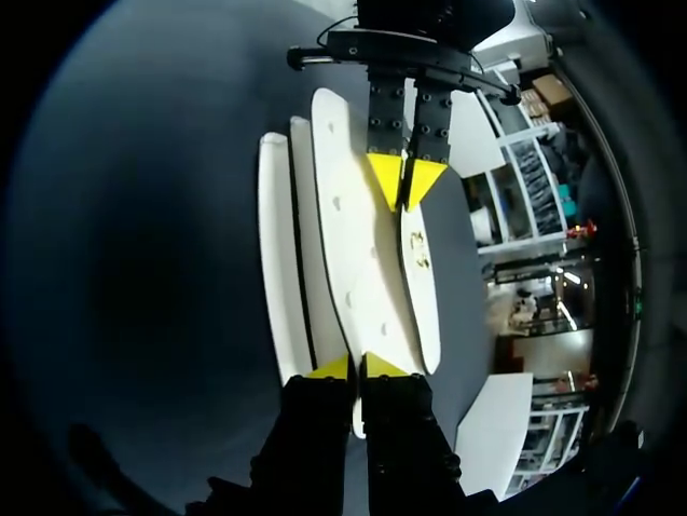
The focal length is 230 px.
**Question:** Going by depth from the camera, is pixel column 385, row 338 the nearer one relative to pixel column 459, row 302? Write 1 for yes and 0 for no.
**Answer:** 1

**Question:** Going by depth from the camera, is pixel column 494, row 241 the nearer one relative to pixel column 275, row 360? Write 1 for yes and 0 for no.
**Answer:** 0

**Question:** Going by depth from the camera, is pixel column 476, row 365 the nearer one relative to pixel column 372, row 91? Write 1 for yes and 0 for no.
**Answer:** 0

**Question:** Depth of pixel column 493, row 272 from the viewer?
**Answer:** 2.041 m

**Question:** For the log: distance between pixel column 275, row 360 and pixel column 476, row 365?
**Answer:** 0.492 m

